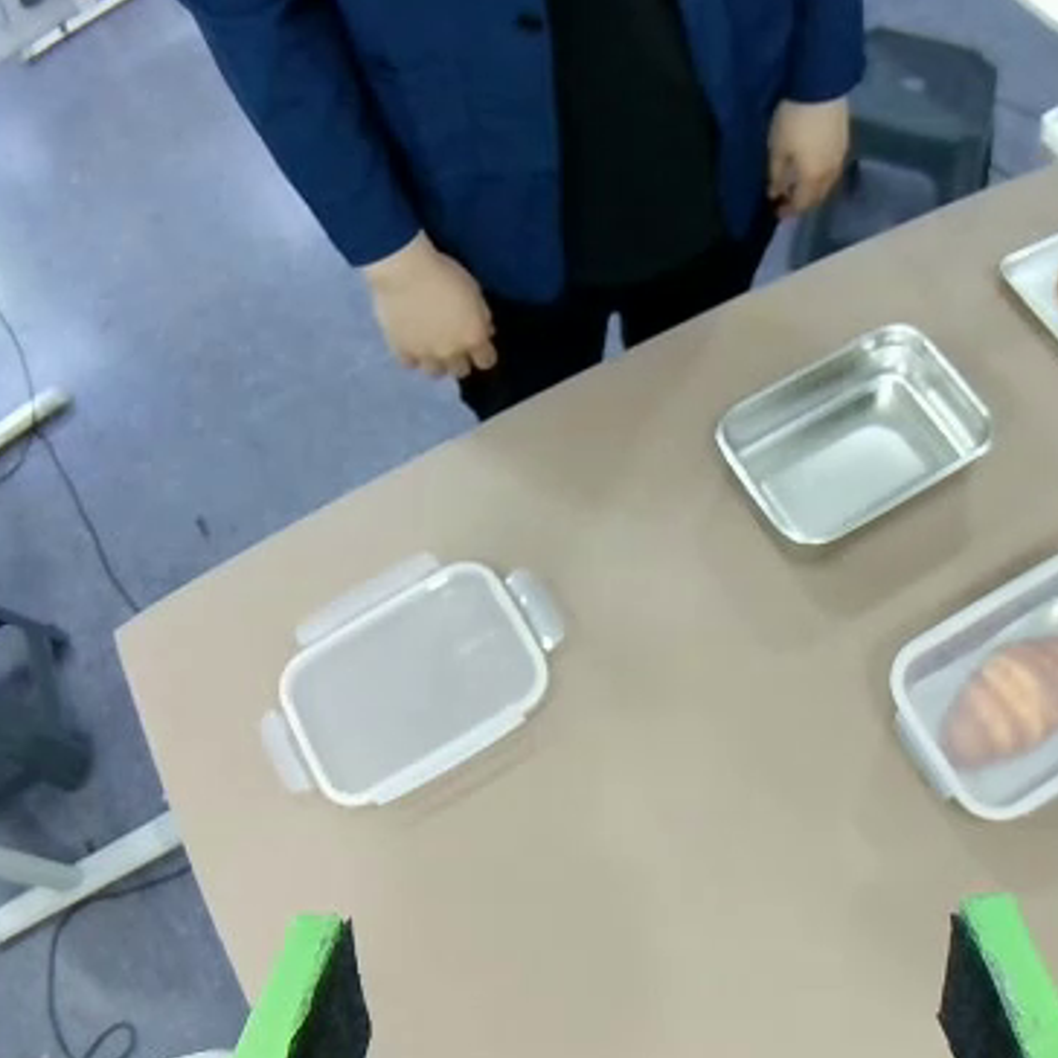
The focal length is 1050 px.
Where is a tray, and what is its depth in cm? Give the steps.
Position in the image: (841, 443)
Edges: (751, 492), (959, 377)
Apparent span = √((959 - 751)² + (492 - 377)²) = 238 px
Actual span ≈ 18.3 cm
Depth = focal length × actual span / apparent span = 1050 × 18.3 / 238 = 80.7 cm
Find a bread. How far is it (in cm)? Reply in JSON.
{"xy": [1036, 684], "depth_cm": 70.7}
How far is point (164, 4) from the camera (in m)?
2.447
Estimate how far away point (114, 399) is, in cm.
195.7
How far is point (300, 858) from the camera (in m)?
0.719
